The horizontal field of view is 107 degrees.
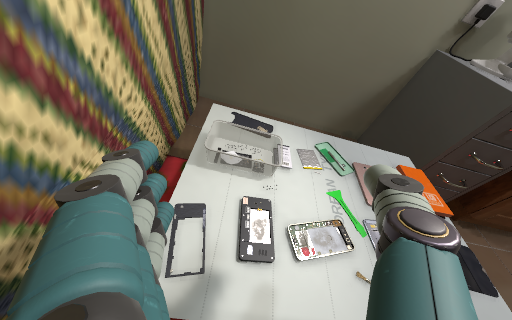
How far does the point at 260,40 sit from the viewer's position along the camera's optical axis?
32.06 inches

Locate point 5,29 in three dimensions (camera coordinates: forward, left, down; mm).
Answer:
(173, 229, -119)

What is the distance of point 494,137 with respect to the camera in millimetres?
609

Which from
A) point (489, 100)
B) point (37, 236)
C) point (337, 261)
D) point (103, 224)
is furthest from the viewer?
point (489, 100)

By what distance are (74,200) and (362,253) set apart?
1.461ft

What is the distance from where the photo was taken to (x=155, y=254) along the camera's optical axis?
15.5 cm

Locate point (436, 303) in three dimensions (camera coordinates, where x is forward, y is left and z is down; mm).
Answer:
(72, -69, 55)

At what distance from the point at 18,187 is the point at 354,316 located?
491 mm

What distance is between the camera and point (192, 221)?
33.0cm

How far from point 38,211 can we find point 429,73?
123.0cm

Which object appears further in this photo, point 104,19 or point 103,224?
point 104,19

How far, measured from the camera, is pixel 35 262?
2.45 inches

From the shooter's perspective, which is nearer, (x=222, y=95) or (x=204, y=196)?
(x=204, y=196)

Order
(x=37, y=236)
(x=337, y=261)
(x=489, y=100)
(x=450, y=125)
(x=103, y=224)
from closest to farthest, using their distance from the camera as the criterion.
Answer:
(x=103, y=224) → (x=37, y=236) → (x=337, y=261) → (x=489, y=100) → (x=450, y=125)

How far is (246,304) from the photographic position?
10.77 inches

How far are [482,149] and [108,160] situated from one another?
40.10 inches

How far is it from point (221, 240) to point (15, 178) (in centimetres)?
26.7

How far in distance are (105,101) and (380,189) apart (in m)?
0.419

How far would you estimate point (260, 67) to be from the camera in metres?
0.895

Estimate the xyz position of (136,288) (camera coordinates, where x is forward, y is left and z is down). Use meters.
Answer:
(0.061, 0.038, 0.041)

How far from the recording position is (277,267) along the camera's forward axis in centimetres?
31.8

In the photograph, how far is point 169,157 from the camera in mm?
708

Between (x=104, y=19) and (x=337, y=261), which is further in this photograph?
(x=337, y=261)
